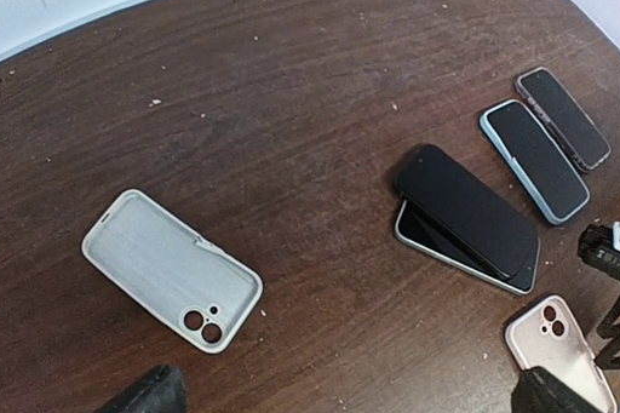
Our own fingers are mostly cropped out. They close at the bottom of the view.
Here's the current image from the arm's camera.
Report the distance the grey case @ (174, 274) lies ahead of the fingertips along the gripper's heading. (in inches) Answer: 7.3in
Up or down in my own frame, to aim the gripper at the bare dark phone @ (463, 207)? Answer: down
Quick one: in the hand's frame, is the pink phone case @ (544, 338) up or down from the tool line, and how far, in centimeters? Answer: down: 18.5cm
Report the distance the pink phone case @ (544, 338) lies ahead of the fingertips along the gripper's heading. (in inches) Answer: 7.4in
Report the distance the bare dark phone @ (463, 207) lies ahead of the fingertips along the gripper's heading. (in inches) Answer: 10.7in
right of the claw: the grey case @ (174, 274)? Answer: no
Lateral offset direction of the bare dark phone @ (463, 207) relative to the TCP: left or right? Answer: right
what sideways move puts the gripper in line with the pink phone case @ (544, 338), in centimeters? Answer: right: 18.5cm
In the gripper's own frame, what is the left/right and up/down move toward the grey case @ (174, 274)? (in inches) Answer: left: 5.6in, down: 4.2in
